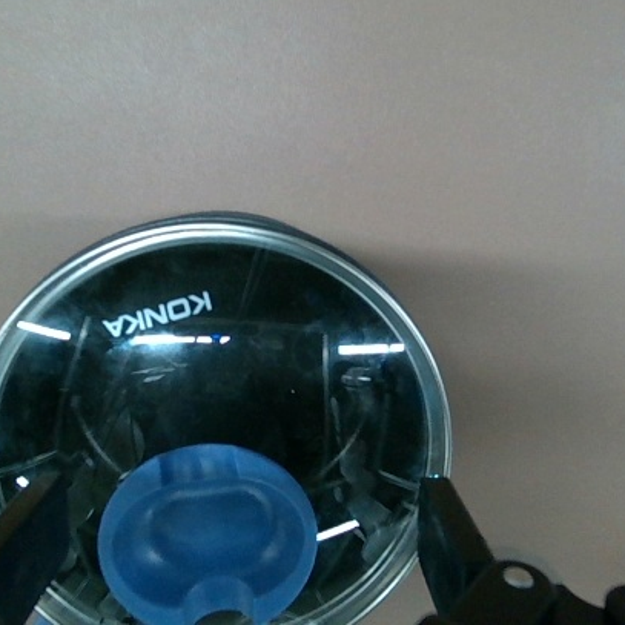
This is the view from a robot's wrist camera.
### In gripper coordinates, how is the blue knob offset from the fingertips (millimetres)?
left by 10 mm, then down by 13 mm, then back by 1 mm

